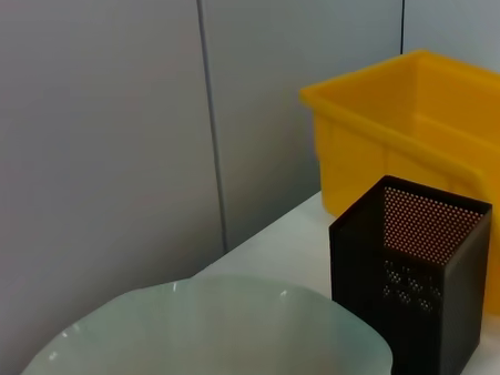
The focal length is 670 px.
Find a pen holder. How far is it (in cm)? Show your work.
Position in the image: (441, 245)
Opposite edges: (332, 284), (483, 299)
Size in the image = √((483 − 332)² + (299 − 284)²) = 152 px
Physical size ≈ 9.7 cm
Depth = focal length × physical size / size in the image = 670 × 9.7 / 152 = 42.8 cm
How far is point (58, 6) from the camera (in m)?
0.413
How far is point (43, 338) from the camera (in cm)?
46.9
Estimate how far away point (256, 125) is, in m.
0.605
